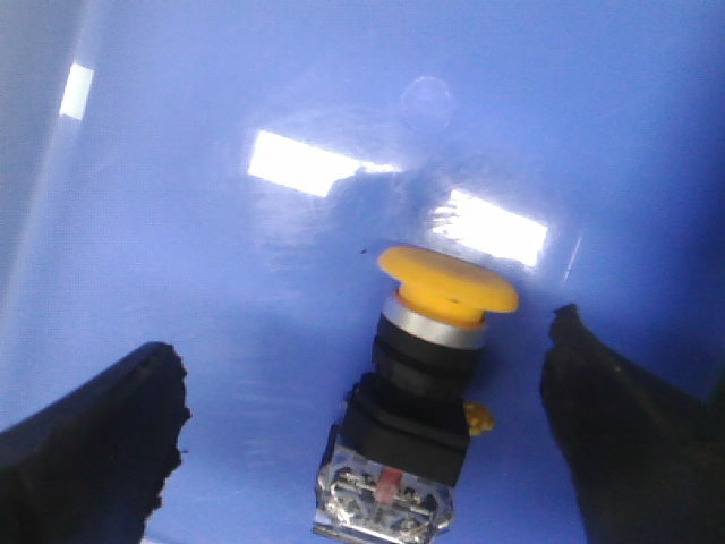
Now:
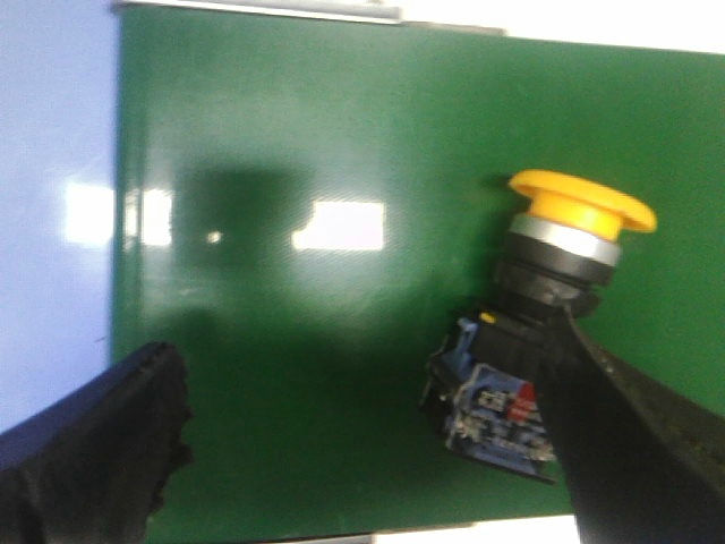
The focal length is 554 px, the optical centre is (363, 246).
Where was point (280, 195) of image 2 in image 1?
out of view
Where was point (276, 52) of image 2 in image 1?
out of view
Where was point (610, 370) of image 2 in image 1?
on the gripper
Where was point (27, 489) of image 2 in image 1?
on the gripper
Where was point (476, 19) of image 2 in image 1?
out of view
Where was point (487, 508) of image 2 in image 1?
out of view
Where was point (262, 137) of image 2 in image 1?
out of view
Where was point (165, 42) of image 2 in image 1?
out of view
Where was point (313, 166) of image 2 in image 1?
out of view
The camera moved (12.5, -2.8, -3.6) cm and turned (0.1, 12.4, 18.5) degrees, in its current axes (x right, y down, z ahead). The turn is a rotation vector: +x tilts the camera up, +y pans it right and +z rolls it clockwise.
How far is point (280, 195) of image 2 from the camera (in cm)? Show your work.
Same point in image 1: out of view, so can't triangulate
Estimated depth: about 15.9 cm
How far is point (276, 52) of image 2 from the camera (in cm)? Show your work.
Same point in image 1: out of view, so can't triangulate
Estimated depth: about 15.6 cm
